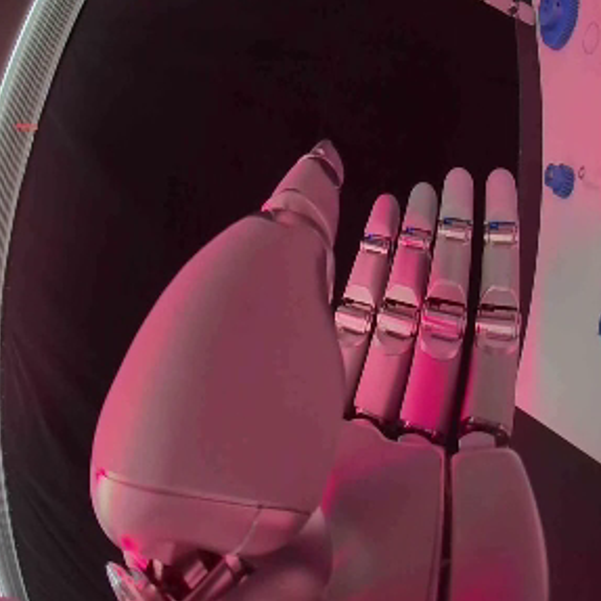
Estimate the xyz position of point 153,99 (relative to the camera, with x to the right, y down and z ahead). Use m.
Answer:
(-0.432, -0.458, 0.681)

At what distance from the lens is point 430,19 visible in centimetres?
49.7

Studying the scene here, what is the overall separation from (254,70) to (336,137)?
0.264m

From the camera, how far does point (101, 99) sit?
2.446ft

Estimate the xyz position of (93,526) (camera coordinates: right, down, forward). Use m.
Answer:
(-0.698, 0.658, 0.735)

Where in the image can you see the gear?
(558, 7)

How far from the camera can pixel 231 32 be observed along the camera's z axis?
2.037 ft

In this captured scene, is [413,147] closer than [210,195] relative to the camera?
Yes

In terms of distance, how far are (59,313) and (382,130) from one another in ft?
3.476

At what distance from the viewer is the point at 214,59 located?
2.072 ft

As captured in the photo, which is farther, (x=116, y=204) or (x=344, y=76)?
(x=116, y=204)

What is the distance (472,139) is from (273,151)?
1.395ft

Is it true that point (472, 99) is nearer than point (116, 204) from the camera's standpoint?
Yes

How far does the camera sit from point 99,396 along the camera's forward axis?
28.18 inches

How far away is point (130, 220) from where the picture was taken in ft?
2.263

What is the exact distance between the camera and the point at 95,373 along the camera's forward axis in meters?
0.720

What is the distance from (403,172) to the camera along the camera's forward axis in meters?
0.519

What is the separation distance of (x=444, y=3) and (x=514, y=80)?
234mm
